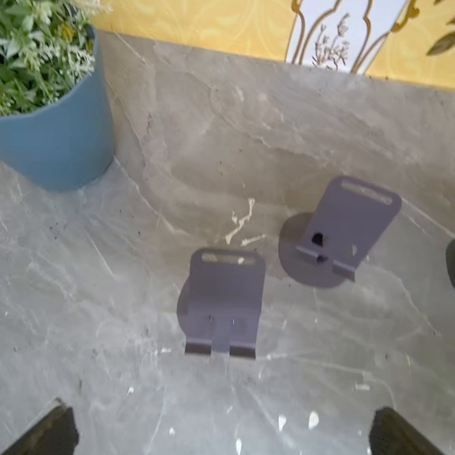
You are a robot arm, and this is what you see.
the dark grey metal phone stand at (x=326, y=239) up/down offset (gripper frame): 1.1 in down
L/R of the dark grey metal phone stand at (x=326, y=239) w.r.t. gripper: Right
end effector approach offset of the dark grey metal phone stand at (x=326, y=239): 7.5 in
